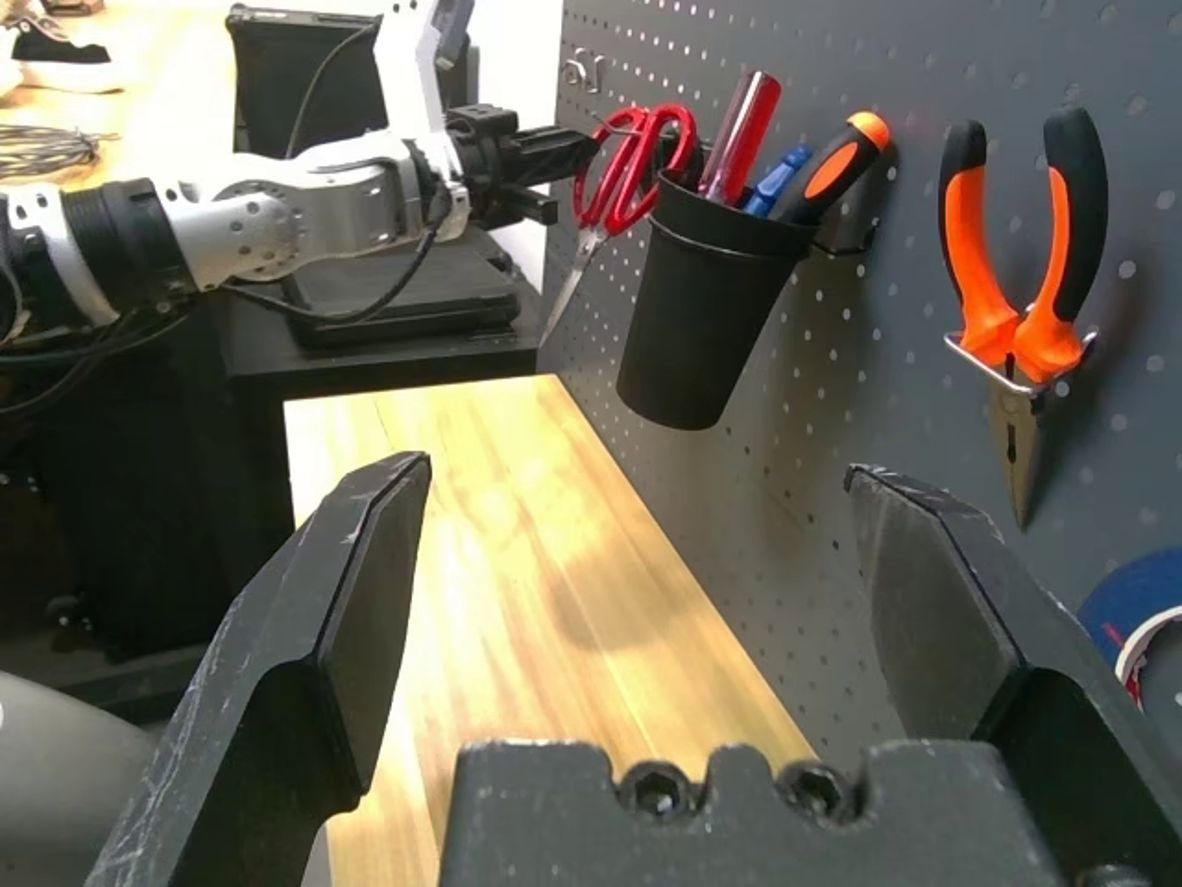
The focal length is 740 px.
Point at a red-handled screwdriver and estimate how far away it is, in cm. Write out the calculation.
Location: (835, 167)
Edge pixels: (815, 155), (849, 186)
Apparent size = √((849 − 815)² + (186 − 155)²) = 46 px
Real size ≈ 2.1 cm
Distance = focal length × real size ÷ apparent size = 740 × 2.1 ÷ 46 = 33.8 cm
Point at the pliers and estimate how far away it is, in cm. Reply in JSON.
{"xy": [1024, 352], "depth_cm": 26.0}
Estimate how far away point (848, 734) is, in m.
0.427
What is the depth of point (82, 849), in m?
0.405
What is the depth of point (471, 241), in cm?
134.4
